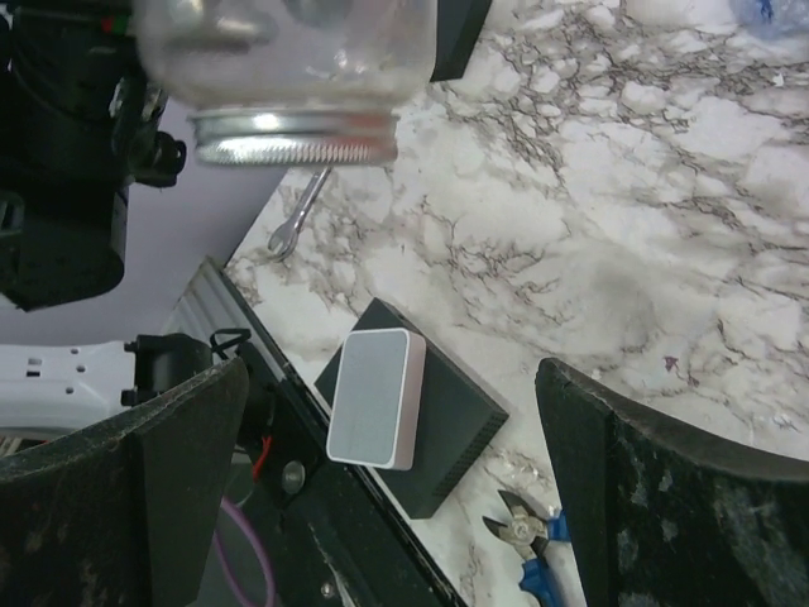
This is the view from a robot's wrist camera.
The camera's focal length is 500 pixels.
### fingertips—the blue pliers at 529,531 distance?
about 8.4 inches

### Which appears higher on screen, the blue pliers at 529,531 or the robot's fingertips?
the robot's fingertips

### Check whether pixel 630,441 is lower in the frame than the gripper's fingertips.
yes

